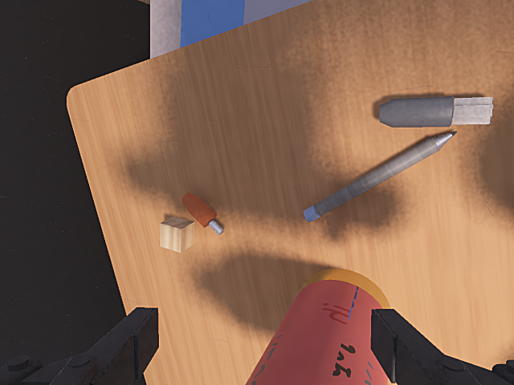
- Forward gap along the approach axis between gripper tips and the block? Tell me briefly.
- That'd be 10.3 centimeters.
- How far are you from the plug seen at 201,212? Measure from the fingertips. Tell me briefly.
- Around 11.2 centimeters to the plug seen at 201,212.
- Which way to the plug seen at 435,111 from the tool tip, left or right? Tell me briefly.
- It's right for the plug seen at 435,111.
